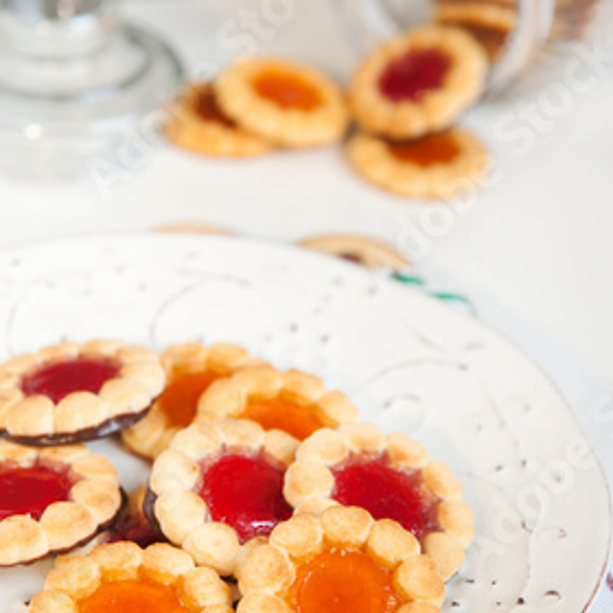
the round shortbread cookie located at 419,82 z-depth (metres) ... 0.684
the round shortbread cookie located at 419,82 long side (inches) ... 2.1
